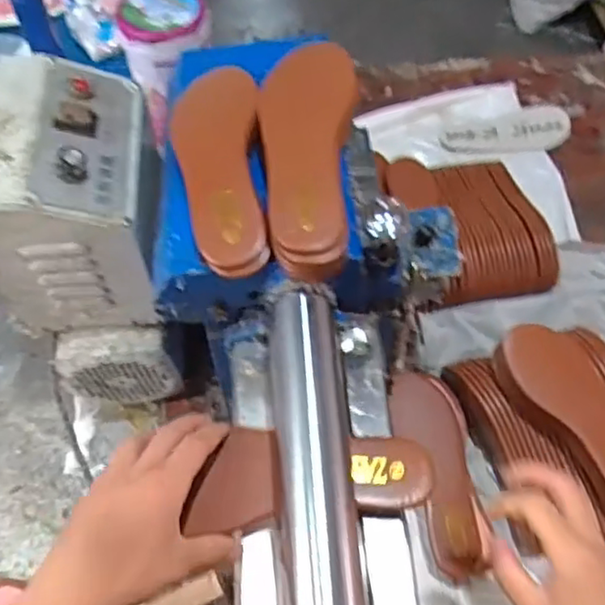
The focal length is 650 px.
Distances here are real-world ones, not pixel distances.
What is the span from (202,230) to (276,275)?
0.229ft

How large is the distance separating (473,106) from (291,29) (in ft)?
5.793

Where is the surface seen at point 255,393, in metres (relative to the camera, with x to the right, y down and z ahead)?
(-0.041, 0.079, 0.562)

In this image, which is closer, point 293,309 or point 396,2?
point 293,309

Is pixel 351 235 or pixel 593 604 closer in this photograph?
pixel 593 604

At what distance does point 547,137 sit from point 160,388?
29.63 inches

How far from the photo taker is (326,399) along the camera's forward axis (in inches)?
18.80

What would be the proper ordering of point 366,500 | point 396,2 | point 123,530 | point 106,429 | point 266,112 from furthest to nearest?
point 396,2 > point 106,429 > point 266,112 > point 366,500 > point 123,530

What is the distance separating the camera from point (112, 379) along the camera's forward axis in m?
0.741

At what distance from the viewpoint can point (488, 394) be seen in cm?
73.8

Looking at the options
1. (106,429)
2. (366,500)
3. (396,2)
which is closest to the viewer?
(366,500)

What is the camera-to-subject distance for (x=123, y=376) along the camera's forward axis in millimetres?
734

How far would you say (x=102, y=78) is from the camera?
0.638m

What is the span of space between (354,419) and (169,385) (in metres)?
0.299

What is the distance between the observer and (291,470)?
0.448 meters

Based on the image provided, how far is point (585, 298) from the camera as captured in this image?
0.866m

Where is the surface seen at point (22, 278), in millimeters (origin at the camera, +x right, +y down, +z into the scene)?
(-262, -23, 608)

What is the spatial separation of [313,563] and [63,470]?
47.9 cm

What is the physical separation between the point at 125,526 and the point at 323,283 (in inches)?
8.97

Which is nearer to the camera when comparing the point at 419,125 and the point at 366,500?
the point at 366,500

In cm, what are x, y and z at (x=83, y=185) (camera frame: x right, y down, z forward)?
(-19.0, -10.1, 56.3)

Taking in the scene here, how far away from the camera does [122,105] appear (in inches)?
24.55

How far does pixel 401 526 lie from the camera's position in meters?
0.494
